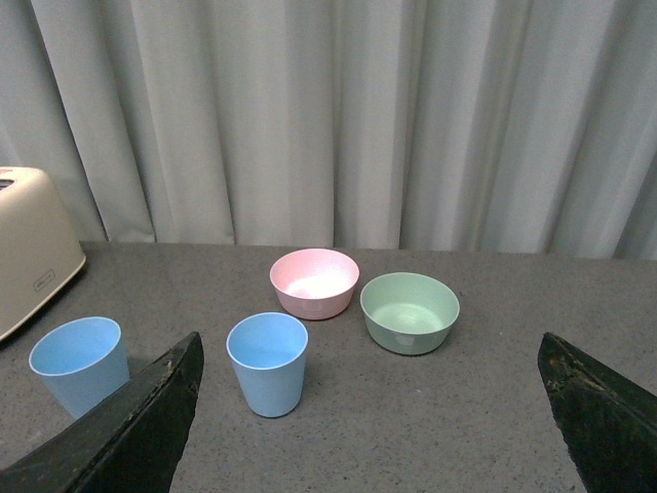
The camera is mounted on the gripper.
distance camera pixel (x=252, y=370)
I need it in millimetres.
357 millimetres.
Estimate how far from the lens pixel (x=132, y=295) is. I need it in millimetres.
585 millimetres.
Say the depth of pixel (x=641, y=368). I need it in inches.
18.2 inches.
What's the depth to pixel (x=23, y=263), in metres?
0.513 metres.
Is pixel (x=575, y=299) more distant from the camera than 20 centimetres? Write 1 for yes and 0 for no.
1
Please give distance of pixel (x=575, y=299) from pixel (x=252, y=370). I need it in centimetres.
47.1 centimetres.
